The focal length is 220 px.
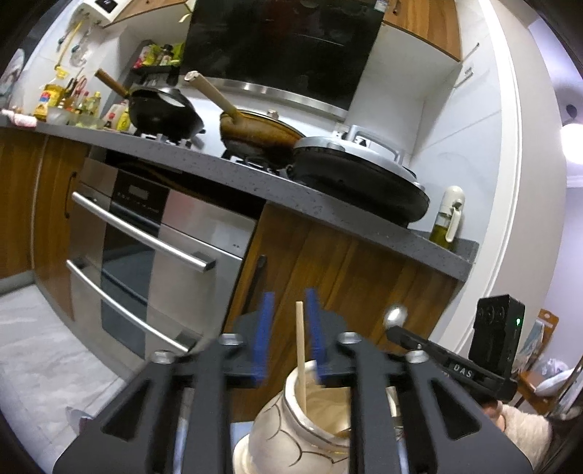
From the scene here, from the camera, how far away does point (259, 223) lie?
0.40 m

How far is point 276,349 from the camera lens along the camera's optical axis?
42.9 cm

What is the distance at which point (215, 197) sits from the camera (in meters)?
0.43

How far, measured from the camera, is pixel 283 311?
417 millimetres

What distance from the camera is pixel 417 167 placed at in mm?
792

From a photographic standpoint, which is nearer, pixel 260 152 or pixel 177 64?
pixel 260 152

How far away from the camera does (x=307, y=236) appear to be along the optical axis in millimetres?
396

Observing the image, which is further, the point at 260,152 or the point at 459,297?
the point at 260,152

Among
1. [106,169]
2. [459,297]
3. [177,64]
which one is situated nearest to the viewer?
[459,297]

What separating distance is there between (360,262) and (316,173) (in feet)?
0.58

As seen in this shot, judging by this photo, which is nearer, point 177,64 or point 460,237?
point 460,237

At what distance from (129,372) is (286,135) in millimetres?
887

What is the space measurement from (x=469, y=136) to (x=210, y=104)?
1.09 meters

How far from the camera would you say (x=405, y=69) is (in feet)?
2.24

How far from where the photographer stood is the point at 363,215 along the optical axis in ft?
1.18

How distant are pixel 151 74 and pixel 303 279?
1.40 m

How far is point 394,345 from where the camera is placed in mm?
408

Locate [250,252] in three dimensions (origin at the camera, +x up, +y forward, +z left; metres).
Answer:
(-0.021, 0.405, 0.075)

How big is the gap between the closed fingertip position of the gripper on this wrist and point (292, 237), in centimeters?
27.1

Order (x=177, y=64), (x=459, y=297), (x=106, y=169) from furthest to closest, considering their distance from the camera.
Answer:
(x=177, y=64) > (x=106, y=169) > (x=459, y=297)

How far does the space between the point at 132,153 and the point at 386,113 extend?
1015mm

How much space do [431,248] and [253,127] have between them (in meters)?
0.52

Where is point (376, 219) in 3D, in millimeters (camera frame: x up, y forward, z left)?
(36, 358, -142)

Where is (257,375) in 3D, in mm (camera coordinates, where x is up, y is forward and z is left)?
(-46, 67, 12)

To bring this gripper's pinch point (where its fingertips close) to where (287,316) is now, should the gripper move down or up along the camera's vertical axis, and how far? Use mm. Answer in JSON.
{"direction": "down", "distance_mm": 111}

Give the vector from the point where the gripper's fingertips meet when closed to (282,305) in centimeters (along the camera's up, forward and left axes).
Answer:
(-8.9, 28.5, 1.7)

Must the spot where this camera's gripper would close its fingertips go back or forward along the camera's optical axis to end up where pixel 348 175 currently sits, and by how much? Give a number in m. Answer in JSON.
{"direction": "forward", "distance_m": 0.202}
